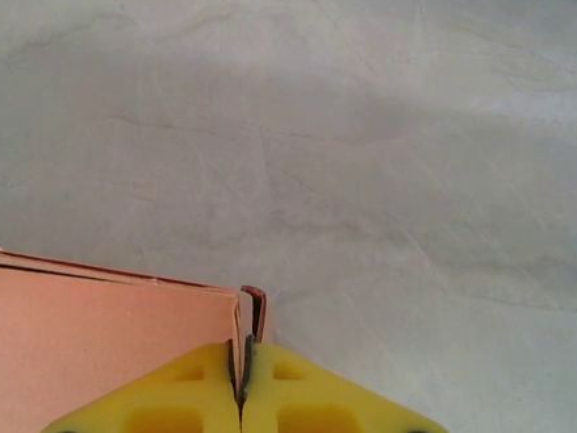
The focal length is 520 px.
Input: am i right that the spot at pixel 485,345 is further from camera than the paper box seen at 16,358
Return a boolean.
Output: true
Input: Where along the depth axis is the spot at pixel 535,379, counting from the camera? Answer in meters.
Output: Roughly 0.195 meters.
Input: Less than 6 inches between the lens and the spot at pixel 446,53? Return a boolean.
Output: false
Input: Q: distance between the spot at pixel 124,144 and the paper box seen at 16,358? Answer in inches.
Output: Around 5.7 inches, point to point.
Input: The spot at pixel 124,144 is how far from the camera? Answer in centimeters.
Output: The spot at pixel 124,144 sits about 23.7 centimeters away.
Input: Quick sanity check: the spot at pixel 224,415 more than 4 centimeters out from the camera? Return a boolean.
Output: true
